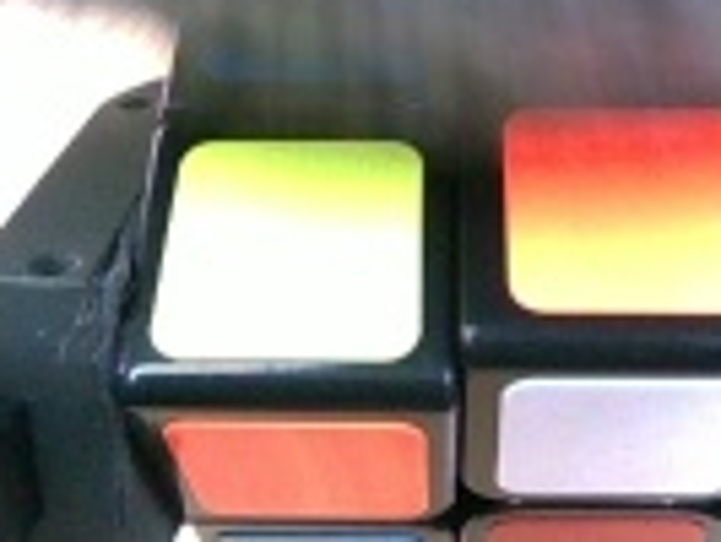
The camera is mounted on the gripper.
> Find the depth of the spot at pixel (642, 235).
2.9 in
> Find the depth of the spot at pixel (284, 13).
3.3 in
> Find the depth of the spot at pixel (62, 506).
3.1 in
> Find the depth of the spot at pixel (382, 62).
2.9 in
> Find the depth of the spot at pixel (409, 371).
2.8 in
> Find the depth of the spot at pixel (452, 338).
2.8 in
